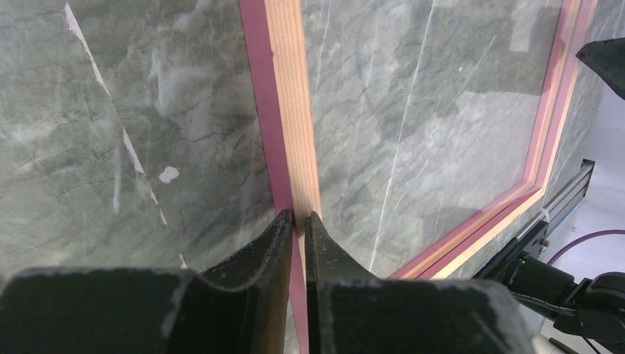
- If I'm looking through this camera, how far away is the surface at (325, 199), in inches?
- Maybe 7.2 in.
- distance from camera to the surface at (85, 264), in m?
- Estimated at 0.118 m.
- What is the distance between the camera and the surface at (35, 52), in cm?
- Looks like 9.2 cm.
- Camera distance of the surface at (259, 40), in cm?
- Looks like 12.1 cm.
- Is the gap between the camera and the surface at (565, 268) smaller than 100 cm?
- Yes.
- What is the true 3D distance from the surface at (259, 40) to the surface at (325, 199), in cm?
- roughly 9.3 cm
